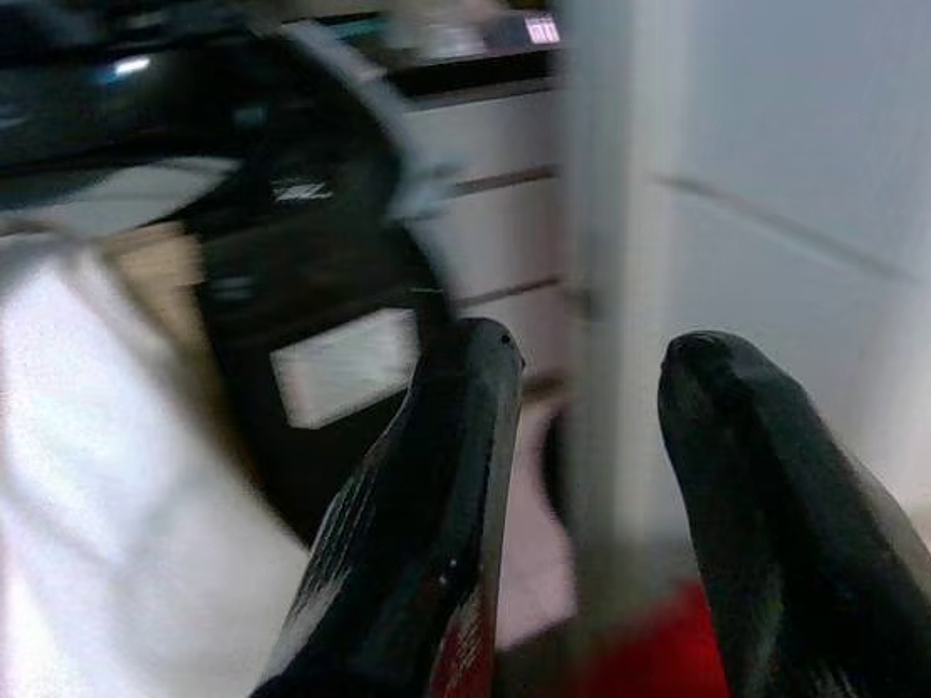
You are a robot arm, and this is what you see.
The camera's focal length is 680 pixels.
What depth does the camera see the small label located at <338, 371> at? 369 mm
